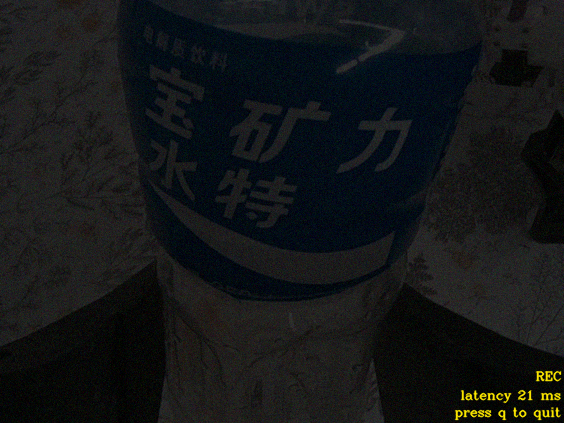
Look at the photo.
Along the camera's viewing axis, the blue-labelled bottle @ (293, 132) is 61 millimeters out.
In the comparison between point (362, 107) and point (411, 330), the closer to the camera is point (362, 107).
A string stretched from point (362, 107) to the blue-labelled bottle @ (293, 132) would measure 10 millimeters.
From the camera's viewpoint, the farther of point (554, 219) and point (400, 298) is point (554, 219).
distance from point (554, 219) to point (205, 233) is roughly 329 millimeters
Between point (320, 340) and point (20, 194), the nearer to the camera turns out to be point (320, 340).
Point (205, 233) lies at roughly 74 millimeters from the camera.
